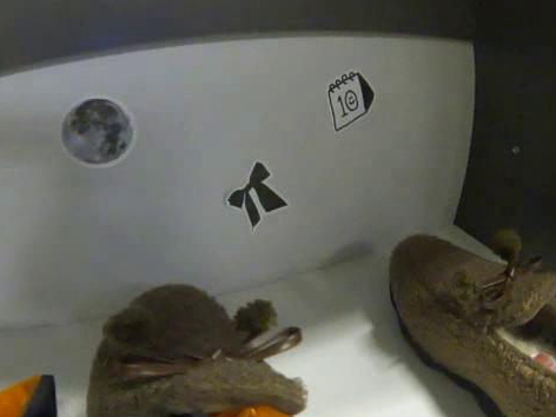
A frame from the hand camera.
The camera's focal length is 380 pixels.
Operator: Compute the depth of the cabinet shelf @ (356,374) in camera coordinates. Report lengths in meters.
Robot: Looks like 0.223 m.
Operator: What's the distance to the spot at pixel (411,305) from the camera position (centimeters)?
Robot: 24.0 cm or so.
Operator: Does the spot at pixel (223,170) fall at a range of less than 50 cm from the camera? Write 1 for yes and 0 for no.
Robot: 1
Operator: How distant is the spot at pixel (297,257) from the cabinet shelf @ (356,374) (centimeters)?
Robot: Approximately 10.9 cm.
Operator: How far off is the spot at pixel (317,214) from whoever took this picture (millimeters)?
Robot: About 276 mm from the camera.
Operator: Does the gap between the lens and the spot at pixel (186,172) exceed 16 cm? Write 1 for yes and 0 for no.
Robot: 1
